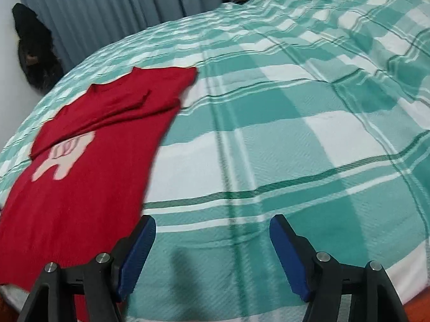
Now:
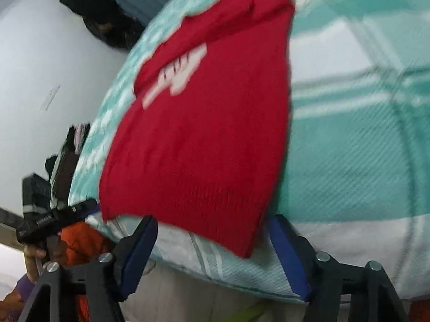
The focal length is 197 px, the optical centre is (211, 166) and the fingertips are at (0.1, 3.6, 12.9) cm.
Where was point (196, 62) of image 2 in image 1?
[81, 148]
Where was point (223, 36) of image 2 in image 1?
[112, 123]
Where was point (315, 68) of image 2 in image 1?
[169, 187]
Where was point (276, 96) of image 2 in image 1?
[132, 209]
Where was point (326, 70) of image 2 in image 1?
[179, 190]
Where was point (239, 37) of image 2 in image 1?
[123, 130]
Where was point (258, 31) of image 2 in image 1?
[141, 127]
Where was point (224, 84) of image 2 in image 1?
[96, 182]
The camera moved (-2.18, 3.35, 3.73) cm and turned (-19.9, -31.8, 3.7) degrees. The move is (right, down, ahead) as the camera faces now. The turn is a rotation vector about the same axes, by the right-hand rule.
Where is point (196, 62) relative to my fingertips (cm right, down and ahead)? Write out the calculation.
Same point in image 1: (81, 148)
Lens distortion: too large to triangulate
Depth ~ 25.2 cm
Right of the camera ~ -2.2 cm
Down from the camera ~ -14.8 cm
Offset = (right, down, depth) - fingertips = (-2.2, -14.8, 25.2) - (0.1, 3.6, 12.9) = (-2.3, -18.4, 12.3) cm
Between the fingers? no
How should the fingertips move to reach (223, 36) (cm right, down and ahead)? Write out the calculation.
Same point in image 1: (112, 123)
Lens distortion: too large to triangulate
Depth ~ 24.5 cm
Right of the camera ~ 1.7 cm
Down from the camera ~ -19.3 cm
Offset = (right, down, depth) - fingertips = (1.7, -19.3, 24.5) - (0.1, 3.6, 12.9) = (1.6, -22.9, 11.6) cm
Between the fingers? no
